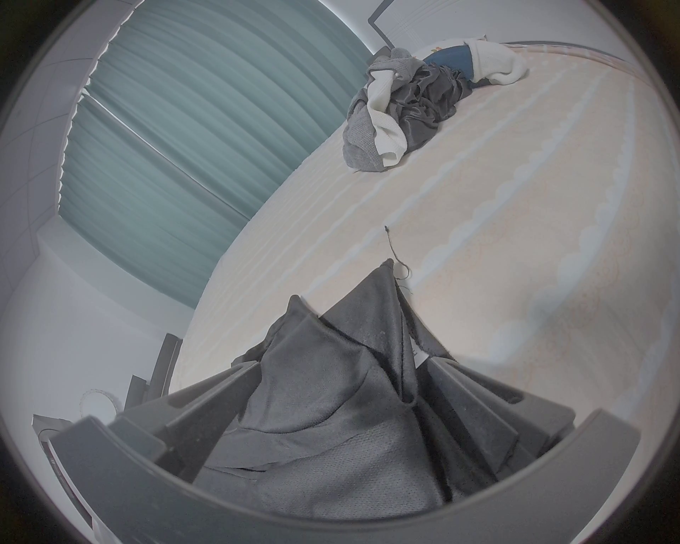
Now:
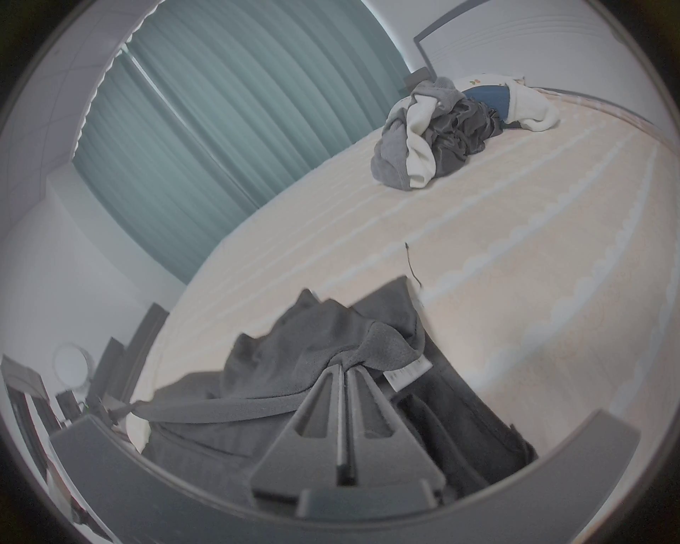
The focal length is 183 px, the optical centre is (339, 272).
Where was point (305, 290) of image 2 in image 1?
[294, 297]
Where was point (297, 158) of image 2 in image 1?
[279, 165]
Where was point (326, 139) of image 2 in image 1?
[303, 139]
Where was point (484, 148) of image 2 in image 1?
[455, 112]
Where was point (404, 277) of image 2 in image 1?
[390, 262]
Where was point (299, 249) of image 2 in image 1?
[286, 254]
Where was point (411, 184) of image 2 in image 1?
[384, 163]
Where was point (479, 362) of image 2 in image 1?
[480, 345]
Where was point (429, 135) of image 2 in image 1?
[393, 109]
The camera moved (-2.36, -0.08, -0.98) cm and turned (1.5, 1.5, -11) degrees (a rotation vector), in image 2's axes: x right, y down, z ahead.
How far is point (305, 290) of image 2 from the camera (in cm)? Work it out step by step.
In image 1: (294, 297)
Lens distortion: small
With the camera's turn undone = (294, 297) rotated by (-1.5, -1.5, 11) degrees = (284, 292)
Parallax in x = 284 - 305 = -21 px
Pixels from centre = 284 - 339 = -55 px
Depth = (focal length * move right - pixels from centre * move ahead) / parallax = (183 * (-2.36) - (-55) * (-0.98)) / (-21) = (-431.88 - 53.9) / (-21) = -485.78 / (-21) = 23.1 cm
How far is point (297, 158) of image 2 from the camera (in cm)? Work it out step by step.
In image 1: (279, 165)
Lens distortion: too large to triangulate
Depth: about 134.5 cm
